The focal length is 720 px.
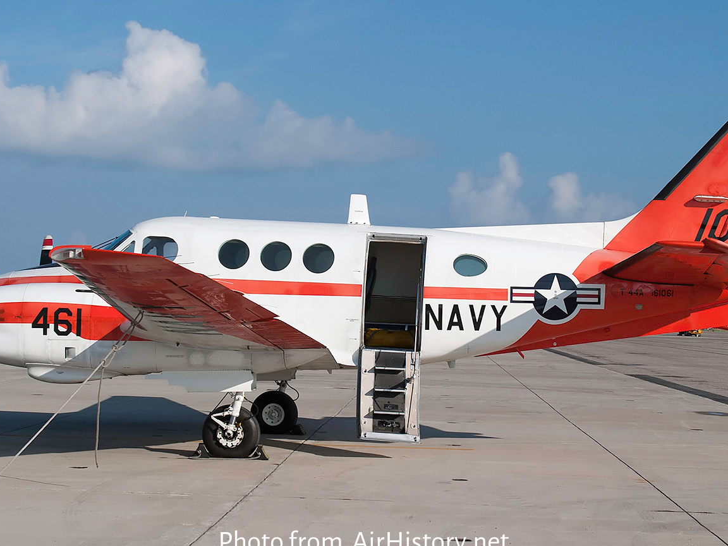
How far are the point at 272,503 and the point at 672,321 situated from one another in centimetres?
679

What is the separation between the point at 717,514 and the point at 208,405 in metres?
10.9

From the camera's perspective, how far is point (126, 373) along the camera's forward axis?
403 inches

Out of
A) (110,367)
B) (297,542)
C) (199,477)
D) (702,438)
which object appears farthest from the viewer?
(702,438)

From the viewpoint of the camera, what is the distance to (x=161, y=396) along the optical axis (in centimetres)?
1705

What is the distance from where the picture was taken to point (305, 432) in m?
12.3

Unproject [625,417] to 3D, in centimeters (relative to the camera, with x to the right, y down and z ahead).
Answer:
(555, 307, 1519)

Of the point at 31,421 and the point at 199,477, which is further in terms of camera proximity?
the point at 31,421

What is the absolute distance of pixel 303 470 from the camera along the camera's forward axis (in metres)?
9.27

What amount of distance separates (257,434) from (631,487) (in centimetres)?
488

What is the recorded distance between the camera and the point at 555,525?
23.1ft

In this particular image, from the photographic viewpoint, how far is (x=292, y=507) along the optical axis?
7428 millimetres

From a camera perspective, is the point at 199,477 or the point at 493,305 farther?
the point at 493,305

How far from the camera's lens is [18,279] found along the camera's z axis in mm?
10823

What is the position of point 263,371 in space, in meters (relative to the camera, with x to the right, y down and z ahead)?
(-1.48, 1.46, 10.59)

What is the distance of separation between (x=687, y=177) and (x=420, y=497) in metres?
6.71

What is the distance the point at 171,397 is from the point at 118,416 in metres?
3.05

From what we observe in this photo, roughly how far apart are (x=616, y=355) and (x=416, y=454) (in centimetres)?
3410

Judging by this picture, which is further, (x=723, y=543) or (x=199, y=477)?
(x=199, y=477)

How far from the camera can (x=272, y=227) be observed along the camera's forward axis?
1086 cm

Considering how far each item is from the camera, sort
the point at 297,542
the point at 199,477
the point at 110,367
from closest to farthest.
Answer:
the point at 297,542 → the point at 199,477 → the point at 110,367

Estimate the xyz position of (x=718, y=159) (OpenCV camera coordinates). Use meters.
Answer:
(5.44, -1.74, 11.07)

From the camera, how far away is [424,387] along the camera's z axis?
2066 cm
